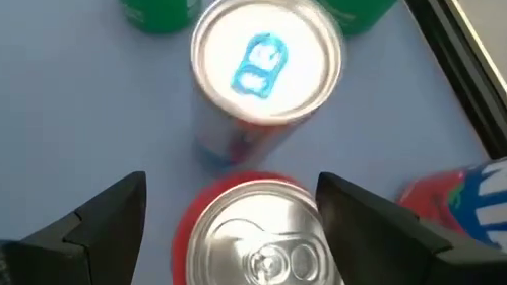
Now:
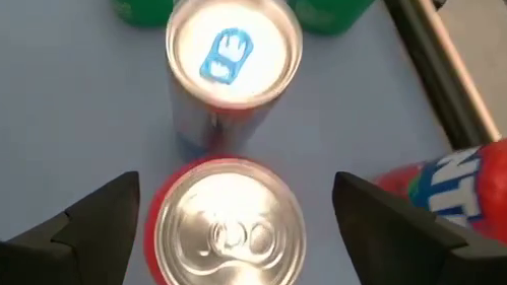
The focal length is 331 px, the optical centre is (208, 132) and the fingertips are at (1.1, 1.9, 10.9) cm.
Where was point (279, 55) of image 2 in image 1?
[318, 65]
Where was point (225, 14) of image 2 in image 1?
[255, 20]
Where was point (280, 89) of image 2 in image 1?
[321, 102]
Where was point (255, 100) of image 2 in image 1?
[292, 115]
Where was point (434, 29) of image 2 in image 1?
[462, 25]
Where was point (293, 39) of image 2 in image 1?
[333, 48]
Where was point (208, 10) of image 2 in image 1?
[237, 16]
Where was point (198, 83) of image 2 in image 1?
[228, 96]
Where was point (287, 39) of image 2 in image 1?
[326, 48]
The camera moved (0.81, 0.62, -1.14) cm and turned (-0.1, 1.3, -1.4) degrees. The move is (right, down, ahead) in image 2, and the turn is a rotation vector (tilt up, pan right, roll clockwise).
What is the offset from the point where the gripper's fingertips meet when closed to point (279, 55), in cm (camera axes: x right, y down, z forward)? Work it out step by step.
Match in image 1: (318, 65)
Lens distortion: small
Corrected for the turn = (318, 65) rotated by (0.1, -1.3, 1.4) degrees = (311, 67)
Shift in x = 311 - 279 = 32 px
Pixels from centre = 311 - 208 = 103 px
Depth = (focal length * move right - pixels from centre * move ahead) / shift = (331 * 0.81 - 103 * (-1.14)) / 32 = (268.11 - (-117.42)) / 32 = 385.53 / 32 = 12.0 cm
Right of the camera = (x - centre x) * depth / focal length = (279 - 208) * 12.0 / 331 = 2.6 cm
Down from the camera = (y - centre y) * depth / focal length = (55 - 132) * 12.0 / 331 = -2.8 cm
From the fingertips = (right, down, depth) - fingertips = (2.6, -2.8, 12.0) - (1.1, 1.9, 10.9) = (1.5, -4.7, 1.1) cm
Would the fingertips close on that exact spot? no
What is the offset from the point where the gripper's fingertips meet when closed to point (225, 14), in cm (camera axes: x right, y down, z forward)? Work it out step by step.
Match in image 1: (255, 20)
Lens distortion: small
Corrected for the turn = (255, 20) rotated by (0.1, -1.3, 1.4) degrees = (250, 21)
Shift in x = 250 - 225 = 25 px
Pixels from centre = 250 - 208 = 42 px
Depth = (focal length * move right - pixels from centre * move ahead) / shift = (331 * 0.81 - 42 * (-1.14)) / 25 = (268.11 - (-47.88)) / 25 = 315.99 / 25 = 12.6 cm
Right of the camera = (x - centre x) * depth / focal length = (225 - 208) * 12.6 / 331 = 0.6 cm
Down from the camera = (y - centre y) * depth / focal length = (14 - 132) * 12.6 / 331 = -4.5 cm
From the fingertips = (right, down, depth) - fingertips = (0.6, -4.5, 12.6) - (1.1, 1.9, 10.9) = (-0.5, -6.4, 1.7) cm
Would the fingertips close on that exact spot? no
